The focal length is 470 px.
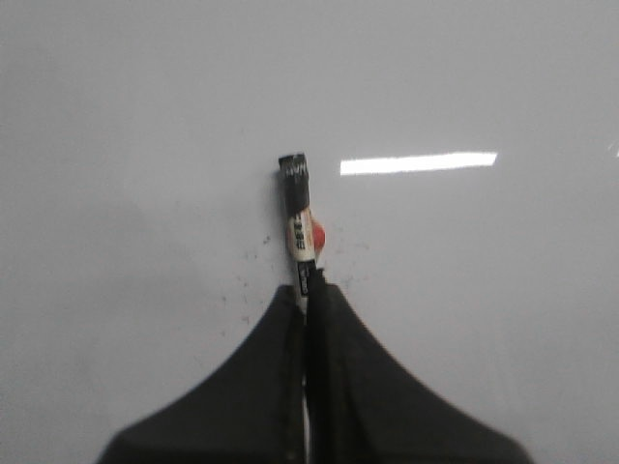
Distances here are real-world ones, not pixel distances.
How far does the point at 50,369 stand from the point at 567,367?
0.408 metres

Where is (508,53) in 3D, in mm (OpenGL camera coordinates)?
(149, 118, -359)

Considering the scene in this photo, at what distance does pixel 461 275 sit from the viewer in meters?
0.375

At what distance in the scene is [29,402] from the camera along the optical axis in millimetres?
374

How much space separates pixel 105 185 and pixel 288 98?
0.152m

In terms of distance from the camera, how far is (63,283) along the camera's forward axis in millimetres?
366

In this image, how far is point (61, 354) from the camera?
0.371 m

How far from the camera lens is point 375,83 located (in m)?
0.359

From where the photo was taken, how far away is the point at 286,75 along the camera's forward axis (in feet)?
1.168

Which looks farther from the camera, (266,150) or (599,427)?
(599,427)

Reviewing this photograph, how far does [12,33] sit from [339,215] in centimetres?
27.4

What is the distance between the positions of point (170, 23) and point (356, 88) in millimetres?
144

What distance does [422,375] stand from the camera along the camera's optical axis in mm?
380

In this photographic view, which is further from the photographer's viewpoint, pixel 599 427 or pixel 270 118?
pixel 599 427

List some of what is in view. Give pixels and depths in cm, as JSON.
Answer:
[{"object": "whiteboard", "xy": [146, 145], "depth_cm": 35.7}, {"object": "marker", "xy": [301, 217], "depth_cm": 33.2}]

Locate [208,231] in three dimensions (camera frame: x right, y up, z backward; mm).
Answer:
(-79, -16, -366)

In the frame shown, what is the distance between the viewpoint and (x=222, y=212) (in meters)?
0.365
